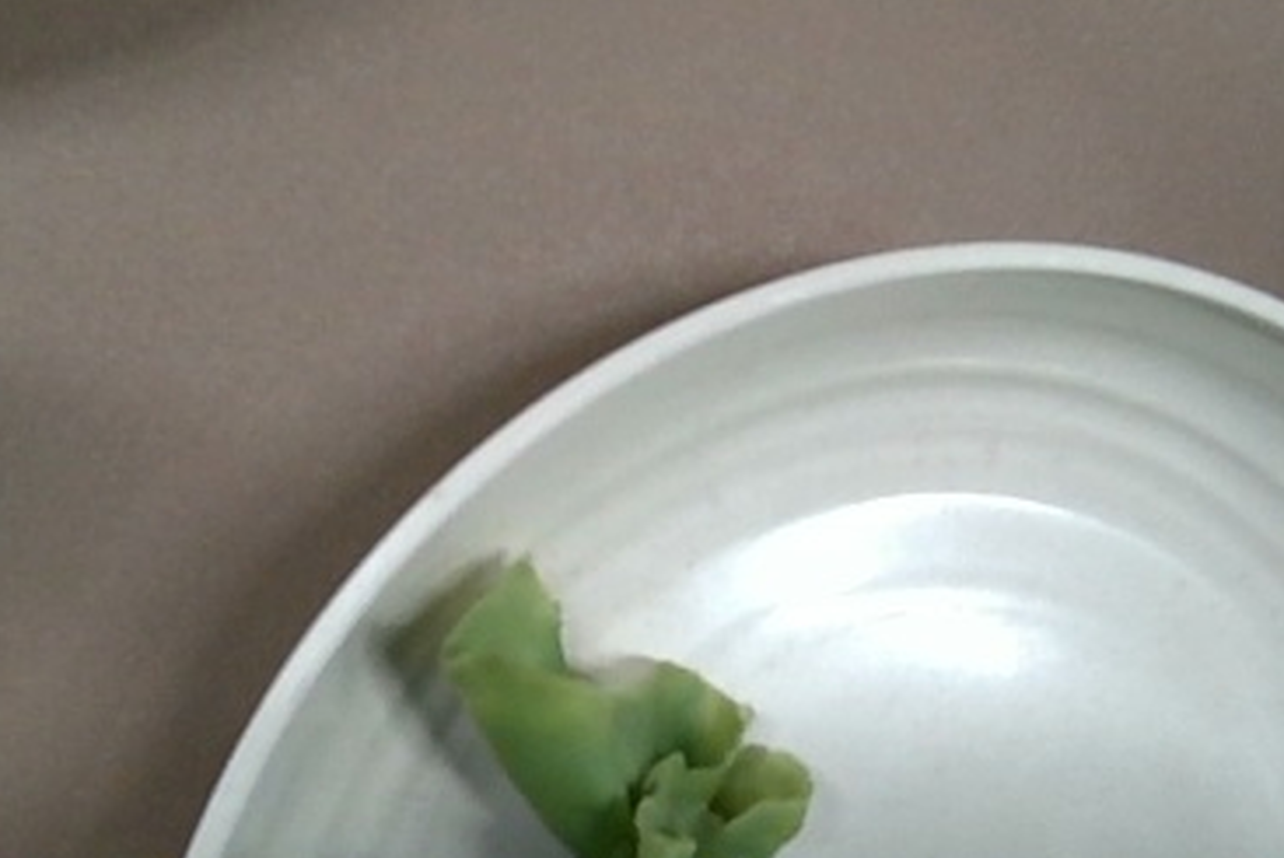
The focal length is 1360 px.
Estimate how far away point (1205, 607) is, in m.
0.176
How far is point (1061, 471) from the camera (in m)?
0.170
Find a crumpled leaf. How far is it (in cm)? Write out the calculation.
Position in the image: (624, 758)
Endpoints: (551, 831), (746, 714)
Span in the image = √((746 − 551)² + (831 − 714)²) = 227 px
True span ≈ 2.5 cm
Distance from the camera = focal length × true span / span in the image = 1360 × 2.5 / 227 = 15.0 cm
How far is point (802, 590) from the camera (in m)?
0.163
